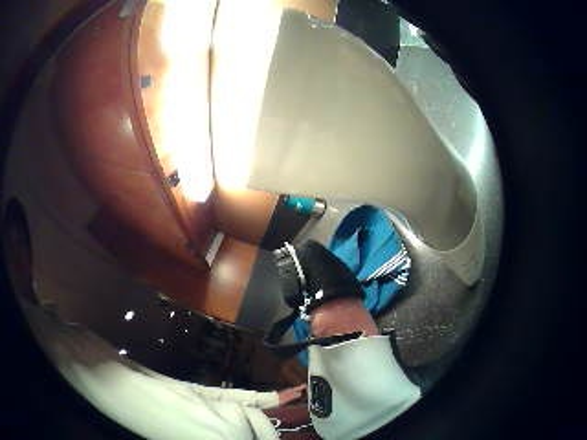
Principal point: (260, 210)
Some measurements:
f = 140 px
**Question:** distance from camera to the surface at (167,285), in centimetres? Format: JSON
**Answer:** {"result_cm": 85.9}

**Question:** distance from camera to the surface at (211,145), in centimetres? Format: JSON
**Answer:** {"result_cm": 57.8}

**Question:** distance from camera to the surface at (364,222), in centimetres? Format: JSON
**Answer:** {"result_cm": 31.0}

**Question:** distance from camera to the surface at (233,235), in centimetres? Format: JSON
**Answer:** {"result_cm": 111.1}

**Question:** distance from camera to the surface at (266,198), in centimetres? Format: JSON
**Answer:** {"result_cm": 73.0}

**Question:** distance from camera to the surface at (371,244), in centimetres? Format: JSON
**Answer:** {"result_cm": 26.0}

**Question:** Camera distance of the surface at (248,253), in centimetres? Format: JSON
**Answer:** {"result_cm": 109.1}

